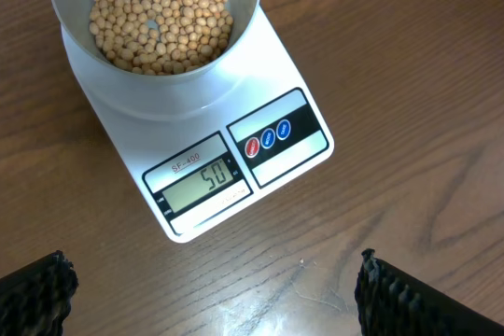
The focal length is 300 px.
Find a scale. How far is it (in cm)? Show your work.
Position in the image: (217, 129)
Opposite edges: (105, 130), (275, 33)
Size in the image = √((275 − 105)² + (130 − 33)²) = 196 px
Real size ≈ 15.1 cm
Depth = focal length × real size ÷ size in the image = 300 × 15.1 ÷ 196 = 23.1 cm
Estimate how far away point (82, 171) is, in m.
0.240
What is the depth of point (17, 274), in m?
0.076
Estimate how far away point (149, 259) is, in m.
0.240
